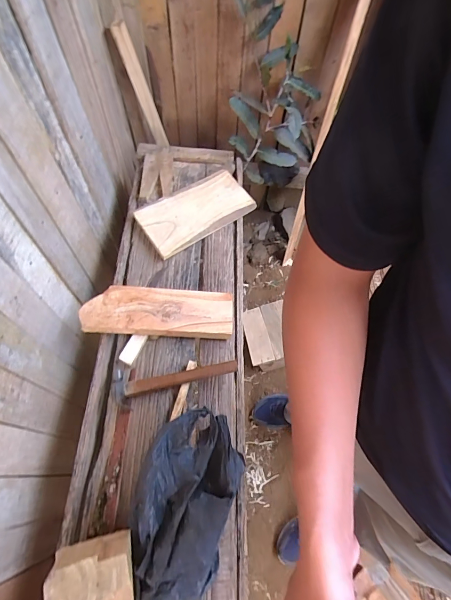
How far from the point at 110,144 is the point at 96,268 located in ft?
1.39

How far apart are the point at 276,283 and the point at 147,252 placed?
2.501 ft

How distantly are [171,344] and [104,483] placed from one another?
30.5 cm

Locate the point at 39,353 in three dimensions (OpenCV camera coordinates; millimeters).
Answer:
(-396, 112, 738)

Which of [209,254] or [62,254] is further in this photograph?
[209,254]

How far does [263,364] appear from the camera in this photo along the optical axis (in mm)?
1354

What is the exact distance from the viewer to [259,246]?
5.392 ft

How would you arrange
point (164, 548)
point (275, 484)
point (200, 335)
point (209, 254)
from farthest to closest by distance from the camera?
point (275, 484), point (209, 254), point (200, 335), point (164, 548)

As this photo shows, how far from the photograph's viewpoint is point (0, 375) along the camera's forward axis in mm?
619

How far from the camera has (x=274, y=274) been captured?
5.176 ft

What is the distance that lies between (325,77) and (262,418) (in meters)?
1.21

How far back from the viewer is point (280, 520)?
1177 millimetres

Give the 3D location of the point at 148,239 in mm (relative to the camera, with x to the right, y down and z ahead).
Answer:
(-213, -172, 933)

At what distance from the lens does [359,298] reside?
1.052 ft

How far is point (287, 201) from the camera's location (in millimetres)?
1688

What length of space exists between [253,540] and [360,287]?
114.2 cm

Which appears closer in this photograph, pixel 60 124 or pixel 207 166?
pixel 60 124

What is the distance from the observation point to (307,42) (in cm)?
96.1

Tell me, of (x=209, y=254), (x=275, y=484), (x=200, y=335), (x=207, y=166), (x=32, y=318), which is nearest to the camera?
(x=32, y=318)

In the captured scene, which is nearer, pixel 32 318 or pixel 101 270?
pixel 32 318

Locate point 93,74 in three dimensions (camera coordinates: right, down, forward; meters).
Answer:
(-0.369, -0.635, 0.910)

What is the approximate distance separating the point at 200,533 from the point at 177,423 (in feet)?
0.56

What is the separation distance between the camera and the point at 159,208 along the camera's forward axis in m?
0.95
